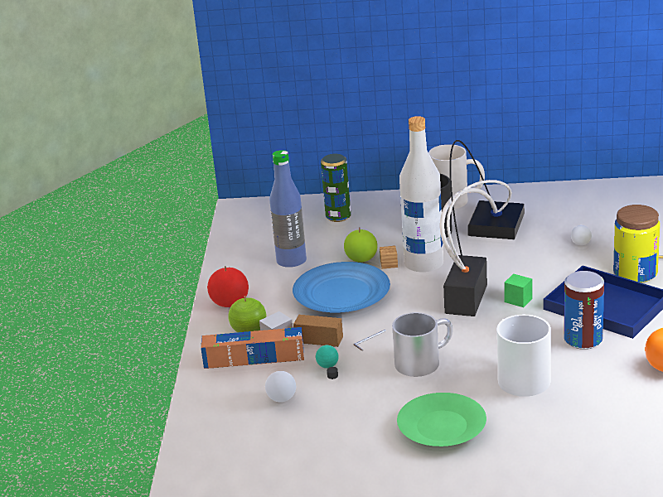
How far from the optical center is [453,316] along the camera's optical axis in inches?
96.92

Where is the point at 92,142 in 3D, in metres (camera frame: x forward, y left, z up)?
(4.899, 0.858, 0.382)

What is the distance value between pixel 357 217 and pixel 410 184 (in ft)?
1.04

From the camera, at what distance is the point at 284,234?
2624mm

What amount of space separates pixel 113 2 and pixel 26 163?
0.65 m

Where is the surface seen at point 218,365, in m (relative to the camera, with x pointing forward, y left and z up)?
(2.372, 0.197, -0.204)

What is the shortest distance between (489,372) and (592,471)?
305 millimetres

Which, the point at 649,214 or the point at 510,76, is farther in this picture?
the point at 510,76

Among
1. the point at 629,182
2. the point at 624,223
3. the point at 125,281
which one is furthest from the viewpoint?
the point at 125,281

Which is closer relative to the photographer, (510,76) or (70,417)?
(510,76)

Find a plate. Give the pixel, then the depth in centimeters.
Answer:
[442, 419], 218.9 centimeters

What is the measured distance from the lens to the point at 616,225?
2.49m

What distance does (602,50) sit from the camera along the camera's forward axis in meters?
2.83

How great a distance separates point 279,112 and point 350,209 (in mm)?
282

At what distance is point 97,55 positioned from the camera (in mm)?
4807

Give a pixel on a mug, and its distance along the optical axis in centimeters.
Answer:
[418,343], 227.2 centimeters

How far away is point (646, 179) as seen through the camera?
286.7 centimetres

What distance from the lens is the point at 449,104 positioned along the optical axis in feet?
9.51

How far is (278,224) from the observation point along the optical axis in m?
2.62
